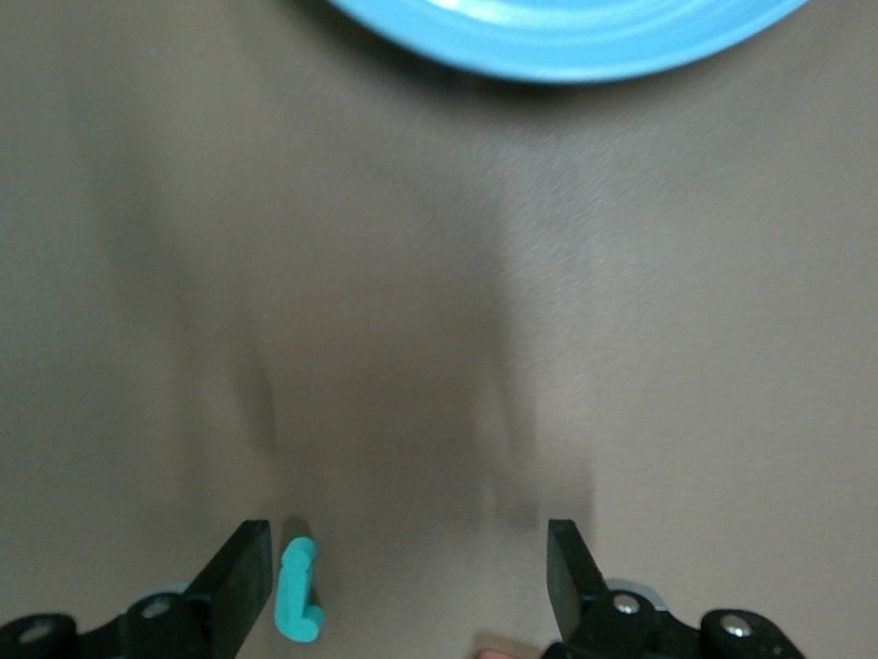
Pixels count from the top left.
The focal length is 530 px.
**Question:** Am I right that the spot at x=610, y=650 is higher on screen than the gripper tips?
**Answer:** No.

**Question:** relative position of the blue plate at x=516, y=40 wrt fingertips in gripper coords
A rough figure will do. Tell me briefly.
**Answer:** That's 3 centimetres right, 14 centimetres up and 1 centimetre back.

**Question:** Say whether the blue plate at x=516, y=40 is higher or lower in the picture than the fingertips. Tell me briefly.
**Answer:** In the picture, the blue plate at x=516, y=40 appears higher than the fingertips.

